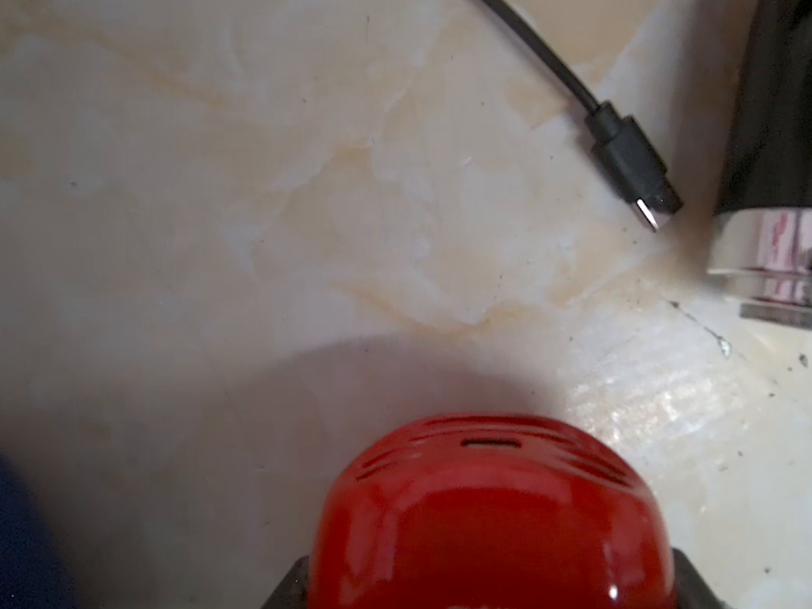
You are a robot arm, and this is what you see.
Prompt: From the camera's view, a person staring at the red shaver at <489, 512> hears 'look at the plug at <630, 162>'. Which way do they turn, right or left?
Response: right

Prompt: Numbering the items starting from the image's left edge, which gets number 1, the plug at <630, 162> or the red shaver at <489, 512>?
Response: the red shaver

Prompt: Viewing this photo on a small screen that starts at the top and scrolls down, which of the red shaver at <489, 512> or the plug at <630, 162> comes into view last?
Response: the red shaver

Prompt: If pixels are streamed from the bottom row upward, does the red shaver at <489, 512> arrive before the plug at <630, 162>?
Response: yes

